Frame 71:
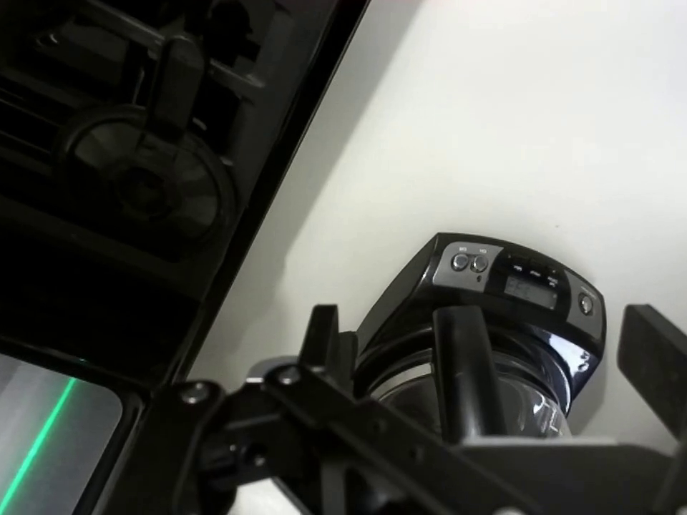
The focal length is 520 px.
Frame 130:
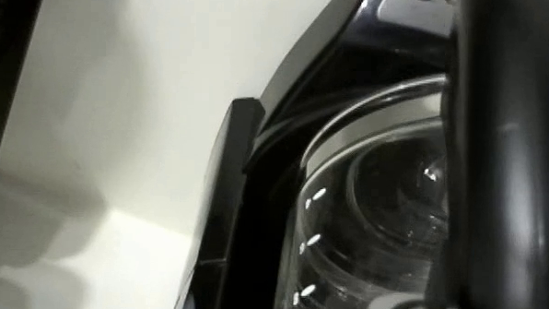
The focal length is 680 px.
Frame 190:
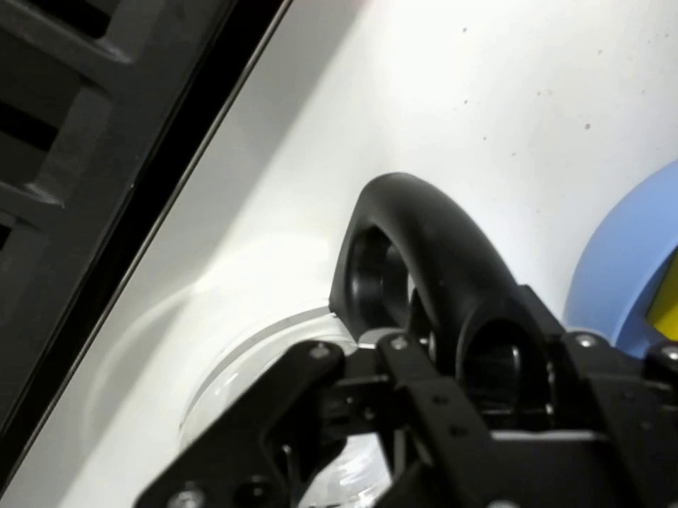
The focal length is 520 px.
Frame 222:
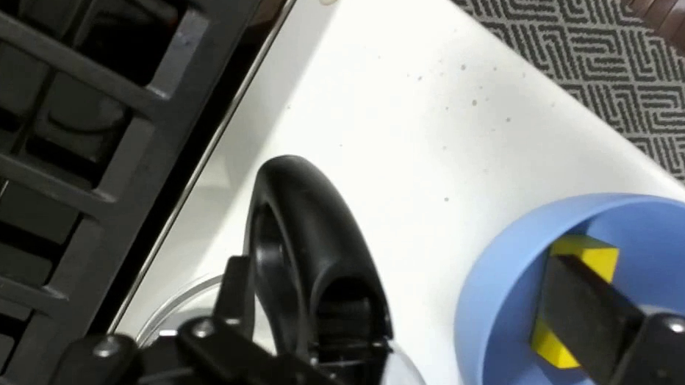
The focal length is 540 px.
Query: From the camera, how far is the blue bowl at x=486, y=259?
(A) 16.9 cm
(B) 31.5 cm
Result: B
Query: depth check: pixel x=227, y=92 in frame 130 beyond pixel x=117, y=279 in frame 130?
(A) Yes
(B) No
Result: B
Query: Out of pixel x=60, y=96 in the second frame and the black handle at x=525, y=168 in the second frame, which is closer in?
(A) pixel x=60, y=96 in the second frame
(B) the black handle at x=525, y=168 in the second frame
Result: B
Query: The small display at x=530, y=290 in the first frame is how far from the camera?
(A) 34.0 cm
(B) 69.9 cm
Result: A
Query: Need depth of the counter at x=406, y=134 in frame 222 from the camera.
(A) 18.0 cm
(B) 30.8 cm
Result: B
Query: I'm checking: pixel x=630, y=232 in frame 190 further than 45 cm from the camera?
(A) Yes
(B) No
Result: B
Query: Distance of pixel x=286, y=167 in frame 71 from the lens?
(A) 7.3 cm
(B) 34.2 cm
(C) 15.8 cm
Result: B
